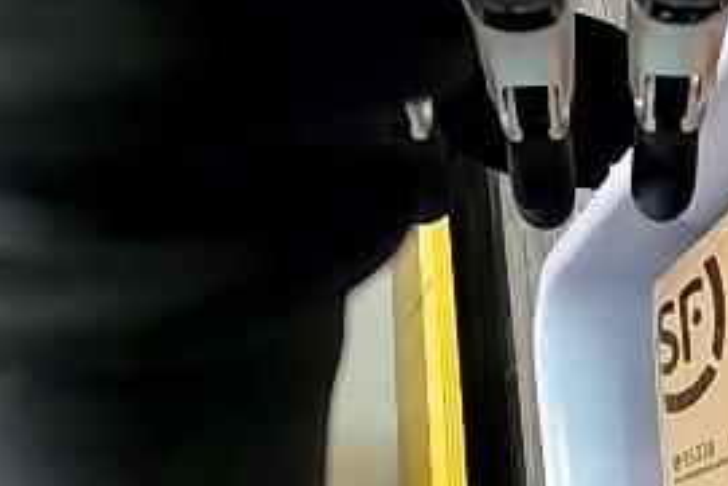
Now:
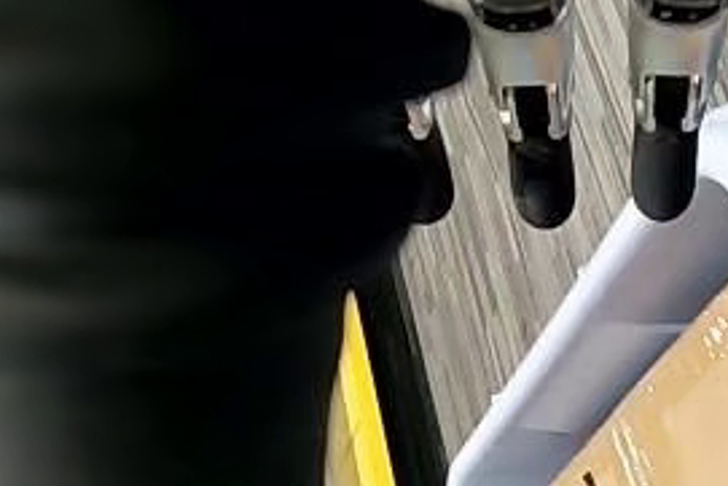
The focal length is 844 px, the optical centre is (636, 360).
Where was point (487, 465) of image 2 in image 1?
[587, 257]
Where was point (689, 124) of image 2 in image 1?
on the gripper
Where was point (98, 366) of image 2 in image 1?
on the gripper
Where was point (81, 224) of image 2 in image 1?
on the gripper
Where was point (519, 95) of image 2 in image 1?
on the gripper
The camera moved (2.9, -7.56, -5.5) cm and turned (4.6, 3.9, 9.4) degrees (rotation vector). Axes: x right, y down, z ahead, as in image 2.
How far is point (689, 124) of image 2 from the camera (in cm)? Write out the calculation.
Match in image 1: it moves with the camera, so can't triangulate
Depth by eye ≈ 15.8 cm
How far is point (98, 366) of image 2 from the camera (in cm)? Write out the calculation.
Match in image 1: it moves with the camera, so can't triangulate
Depth by eye ≈ 5.4 cm
